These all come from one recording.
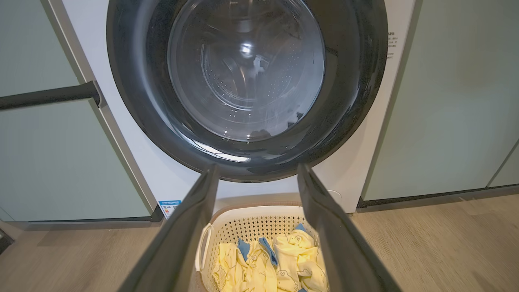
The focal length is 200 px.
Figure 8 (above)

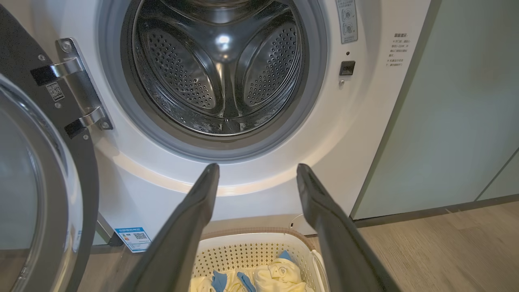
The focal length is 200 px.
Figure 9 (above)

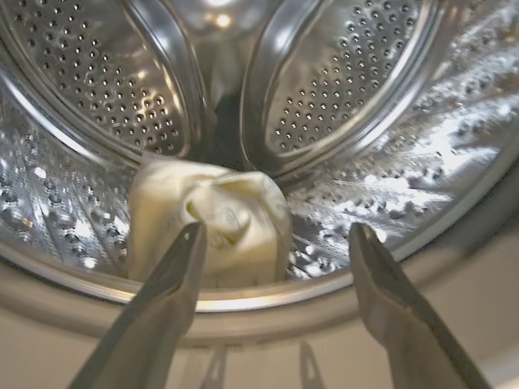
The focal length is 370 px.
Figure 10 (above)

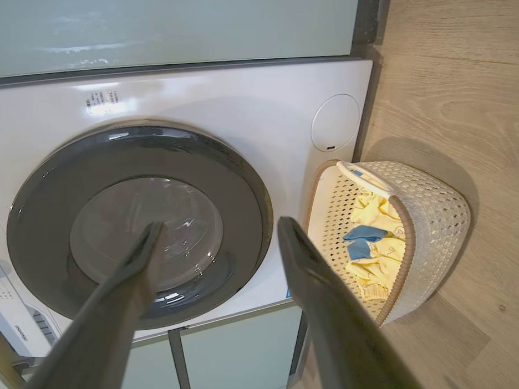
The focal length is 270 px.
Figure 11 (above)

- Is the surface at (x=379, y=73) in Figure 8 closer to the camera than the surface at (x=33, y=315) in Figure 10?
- no
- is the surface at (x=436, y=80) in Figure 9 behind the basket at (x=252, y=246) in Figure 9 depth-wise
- no
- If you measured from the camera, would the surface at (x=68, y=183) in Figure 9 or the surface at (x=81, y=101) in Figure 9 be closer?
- the surface at (x=68, y=183) in Figure 9
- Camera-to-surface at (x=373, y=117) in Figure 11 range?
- 588 millimetres
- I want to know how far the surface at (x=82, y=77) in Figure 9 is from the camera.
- 276 millimetres
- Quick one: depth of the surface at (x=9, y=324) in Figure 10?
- 186 millimetres
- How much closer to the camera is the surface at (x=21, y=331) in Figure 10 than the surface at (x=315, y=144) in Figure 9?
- 204 millimetres
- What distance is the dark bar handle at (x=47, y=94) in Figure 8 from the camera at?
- 401 millimetres
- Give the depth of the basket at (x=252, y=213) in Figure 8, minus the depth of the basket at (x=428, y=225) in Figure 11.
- 166 millimetres
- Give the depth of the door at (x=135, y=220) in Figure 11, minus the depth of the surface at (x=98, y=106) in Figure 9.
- 201 millimetres
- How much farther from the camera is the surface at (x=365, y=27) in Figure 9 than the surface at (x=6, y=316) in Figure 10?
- 90 millimetres
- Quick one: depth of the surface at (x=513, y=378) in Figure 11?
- 410 millimetres
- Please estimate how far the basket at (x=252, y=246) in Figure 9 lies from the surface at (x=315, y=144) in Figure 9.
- 287 millimetres
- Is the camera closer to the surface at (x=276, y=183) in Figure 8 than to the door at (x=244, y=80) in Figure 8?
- no
